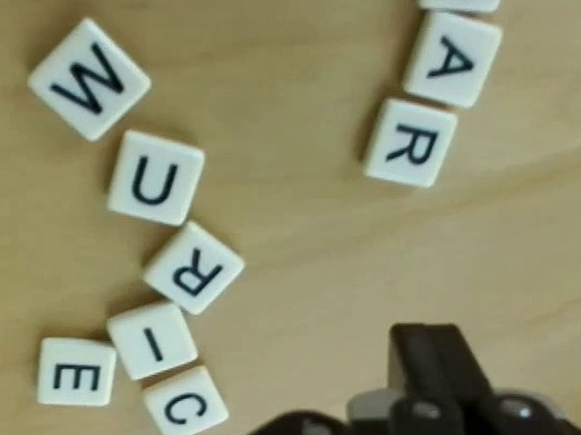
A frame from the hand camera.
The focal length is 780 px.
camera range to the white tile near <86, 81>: 16.3 centimeters
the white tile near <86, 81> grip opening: 1.9 centimeters
